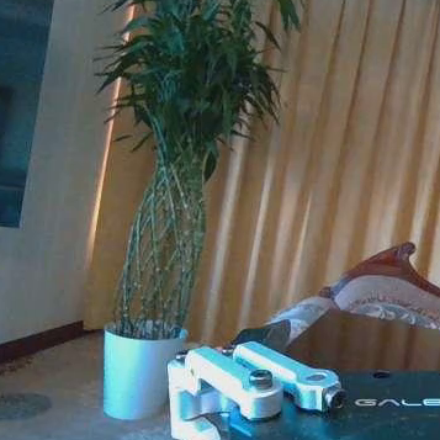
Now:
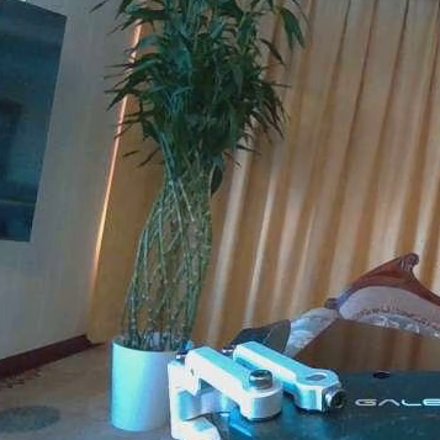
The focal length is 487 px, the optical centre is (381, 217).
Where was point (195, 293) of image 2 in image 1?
[188, 282]
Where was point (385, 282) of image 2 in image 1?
[381, 271]
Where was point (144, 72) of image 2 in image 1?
[135, 54]
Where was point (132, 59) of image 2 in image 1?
[123, 41]
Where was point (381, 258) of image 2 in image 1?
[377, 246]
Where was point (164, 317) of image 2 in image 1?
[157, 305]
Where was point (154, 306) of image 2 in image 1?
[146, 294]
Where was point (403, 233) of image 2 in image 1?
[400, 221]
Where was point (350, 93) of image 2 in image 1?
[347, 78]
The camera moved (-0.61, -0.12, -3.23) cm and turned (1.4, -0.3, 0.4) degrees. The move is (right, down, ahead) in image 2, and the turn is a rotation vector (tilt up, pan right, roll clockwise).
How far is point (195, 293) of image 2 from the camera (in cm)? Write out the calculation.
Same point in image 1: (188, 282)
Lens distortion: small
Corrected for the turn = (188, 282) rotated by (-1.4, 0.3, -0.4) degrees = (191, 295)
Shift in x = 191 - 195 = -4 px, too small to triangulate
Depth ≈ 214.5 cm
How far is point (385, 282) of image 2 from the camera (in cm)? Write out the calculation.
Same point in image 1: (381, 271)
Lens distortion: small
Corrected for the turn = (381, 271) rotated by (-1.4, 0.3, -0.4) degrees = (384, 283)
Shift in x = 384 - 385 = -1 px, too small to triangulate
Depth ≈ 212.7 cm
